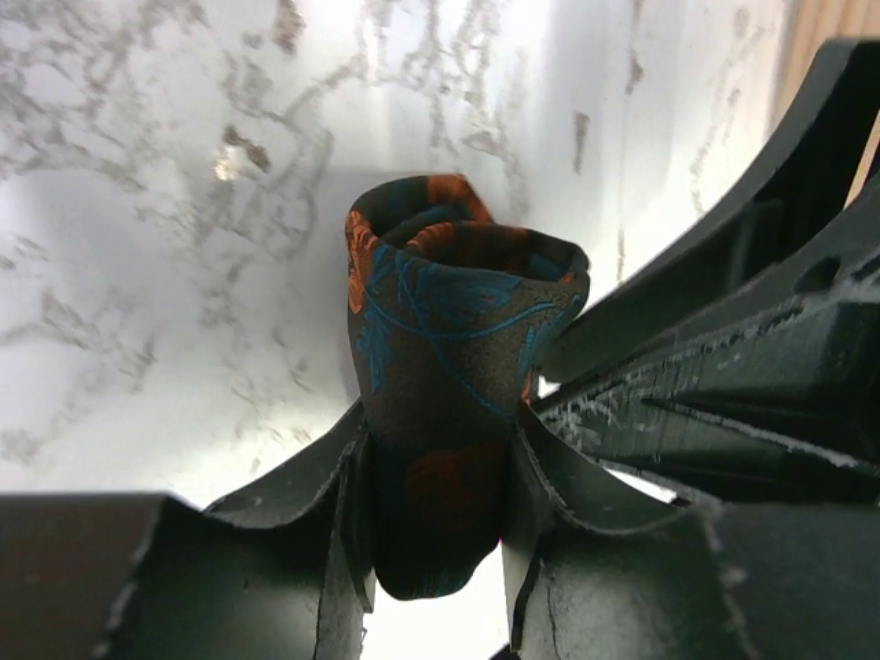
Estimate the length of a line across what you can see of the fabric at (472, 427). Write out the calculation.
Real span ≈ 9.6 cm
Edges: (465, 180), (477, 564)
Span in the image = √((477 − 465)² + (564 − 180)²) = 384 px
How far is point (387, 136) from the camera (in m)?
0.14
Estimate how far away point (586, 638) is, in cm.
6.3
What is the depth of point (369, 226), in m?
0.11
